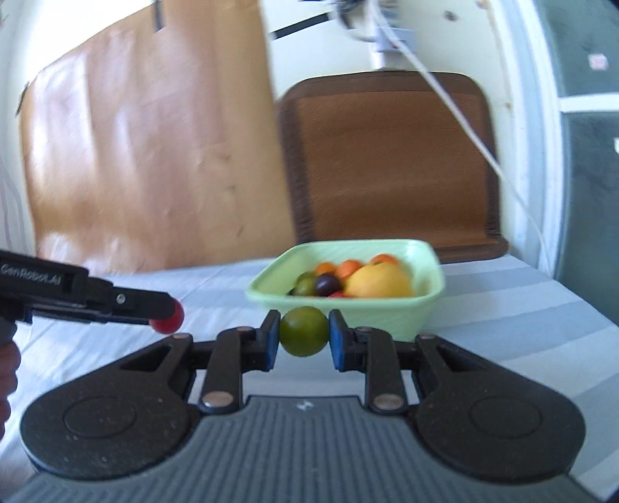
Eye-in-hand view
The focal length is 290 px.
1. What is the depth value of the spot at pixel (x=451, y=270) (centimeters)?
36.5 cm
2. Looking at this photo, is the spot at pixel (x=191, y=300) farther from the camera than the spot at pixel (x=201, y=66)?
No
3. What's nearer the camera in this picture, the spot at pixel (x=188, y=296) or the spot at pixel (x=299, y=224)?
The spot at pixel (x=188, y=296)
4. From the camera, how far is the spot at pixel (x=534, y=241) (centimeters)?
42.3 cm
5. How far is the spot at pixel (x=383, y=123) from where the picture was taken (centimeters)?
41.4 cm
